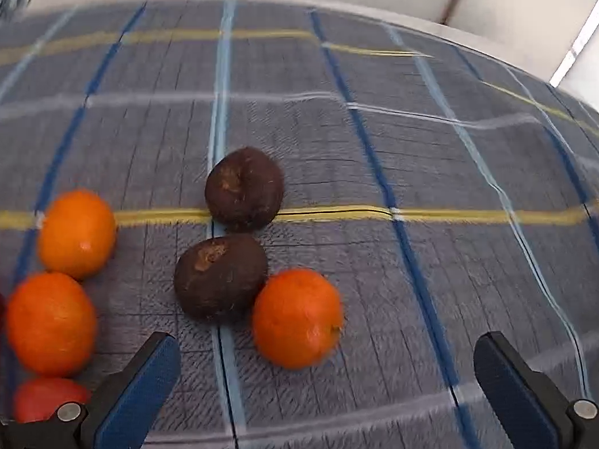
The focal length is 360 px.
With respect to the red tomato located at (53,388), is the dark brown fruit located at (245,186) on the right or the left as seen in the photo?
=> right
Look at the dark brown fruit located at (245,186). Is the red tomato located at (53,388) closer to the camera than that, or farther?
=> closer
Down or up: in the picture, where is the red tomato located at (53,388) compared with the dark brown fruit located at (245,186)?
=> down
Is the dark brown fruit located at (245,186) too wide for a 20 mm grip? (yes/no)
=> yes
